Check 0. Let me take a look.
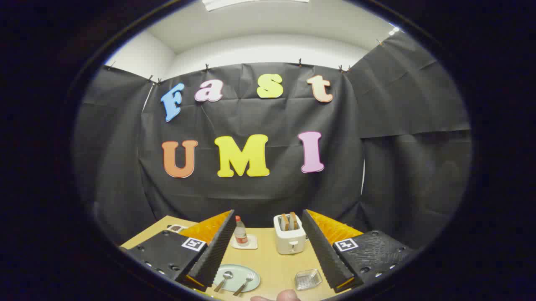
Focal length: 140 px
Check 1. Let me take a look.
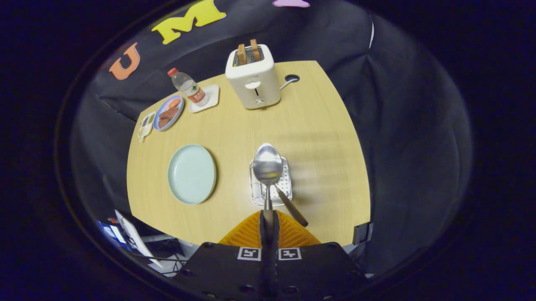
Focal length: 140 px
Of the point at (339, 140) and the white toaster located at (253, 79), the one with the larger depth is the point at (339, 140).
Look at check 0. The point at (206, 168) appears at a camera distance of 81.5 centimetres.
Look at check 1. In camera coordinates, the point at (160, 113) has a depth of 44.4 centimetres.
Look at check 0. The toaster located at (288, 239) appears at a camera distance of 41.5 centimetres.
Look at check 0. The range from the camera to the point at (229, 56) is 88.5 centimetres.
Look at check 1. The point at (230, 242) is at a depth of 7.3 centimetres.
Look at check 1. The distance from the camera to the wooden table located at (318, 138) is 35.2 centimetres.
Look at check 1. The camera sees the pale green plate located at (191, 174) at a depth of 36.0 centimetres.
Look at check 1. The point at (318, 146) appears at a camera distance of 34.5 centimetres.
